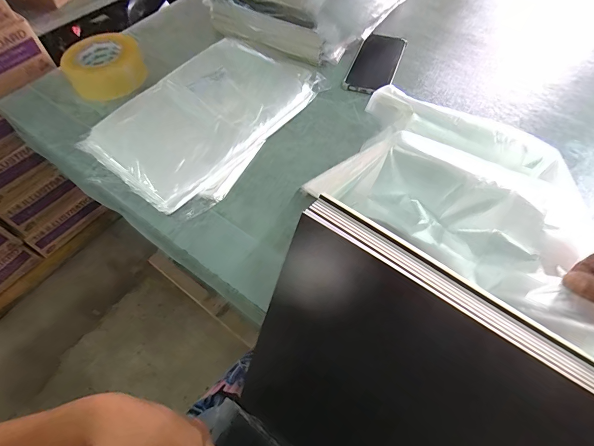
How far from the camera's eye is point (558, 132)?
0.545 meters

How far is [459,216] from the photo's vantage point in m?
0.358

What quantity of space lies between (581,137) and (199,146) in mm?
597

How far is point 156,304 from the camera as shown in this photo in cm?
127.6

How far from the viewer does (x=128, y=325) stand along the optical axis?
4.090 feet

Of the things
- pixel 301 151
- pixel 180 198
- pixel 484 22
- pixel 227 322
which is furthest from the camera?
pixel 227 322

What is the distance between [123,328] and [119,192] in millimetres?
987

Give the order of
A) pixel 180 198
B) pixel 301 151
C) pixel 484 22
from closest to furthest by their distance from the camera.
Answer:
pixel 180 198 → pixel 301 151 → pixel 484 22

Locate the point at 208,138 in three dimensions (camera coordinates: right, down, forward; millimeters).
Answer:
(-135, -128, 497)

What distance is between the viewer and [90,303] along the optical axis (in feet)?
4.232

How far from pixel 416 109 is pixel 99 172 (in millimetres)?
455

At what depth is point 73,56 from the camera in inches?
24.18

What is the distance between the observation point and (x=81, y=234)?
1341 millimetres

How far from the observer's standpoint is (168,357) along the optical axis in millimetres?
1175

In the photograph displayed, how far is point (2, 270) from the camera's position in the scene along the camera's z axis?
1.149m

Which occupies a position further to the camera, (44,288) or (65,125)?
(44,288)

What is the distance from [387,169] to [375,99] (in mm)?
132

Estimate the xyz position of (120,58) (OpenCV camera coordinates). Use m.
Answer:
(-0.319, -0.296, 0.587)

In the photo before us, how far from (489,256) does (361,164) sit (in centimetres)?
16.5

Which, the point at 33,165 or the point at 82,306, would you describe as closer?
the point at 33,165

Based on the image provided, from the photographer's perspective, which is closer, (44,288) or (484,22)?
(484,22)

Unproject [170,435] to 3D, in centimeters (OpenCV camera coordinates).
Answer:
(-8.8, 14.6, 22.6)

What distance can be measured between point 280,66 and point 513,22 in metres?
0.532
